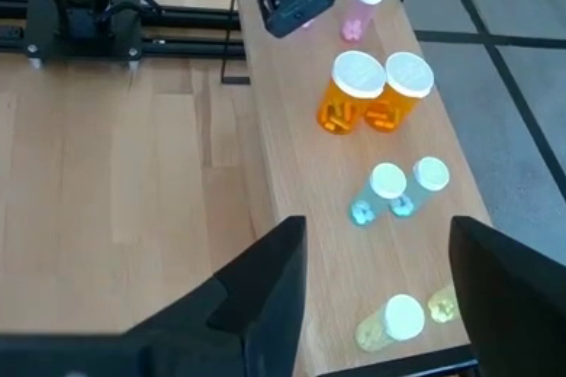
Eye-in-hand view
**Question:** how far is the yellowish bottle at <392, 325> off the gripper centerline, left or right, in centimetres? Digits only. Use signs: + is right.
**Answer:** 2.8

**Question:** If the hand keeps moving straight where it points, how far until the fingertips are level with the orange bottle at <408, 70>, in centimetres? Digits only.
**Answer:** 31.9

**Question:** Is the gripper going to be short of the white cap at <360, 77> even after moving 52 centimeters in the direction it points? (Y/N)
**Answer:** N

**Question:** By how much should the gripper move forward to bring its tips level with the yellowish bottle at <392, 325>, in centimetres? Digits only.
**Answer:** 13.9

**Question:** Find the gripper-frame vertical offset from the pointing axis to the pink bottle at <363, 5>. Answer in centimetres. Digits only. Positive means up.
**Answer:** 3.7

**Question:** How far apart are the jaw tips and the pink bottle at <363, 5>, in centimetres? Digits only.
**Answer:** 39.6

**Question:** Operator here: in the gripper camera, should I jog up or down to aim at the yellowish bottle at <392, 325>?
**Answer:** down

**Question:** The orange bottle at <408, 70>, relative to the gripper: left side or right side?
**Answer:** right

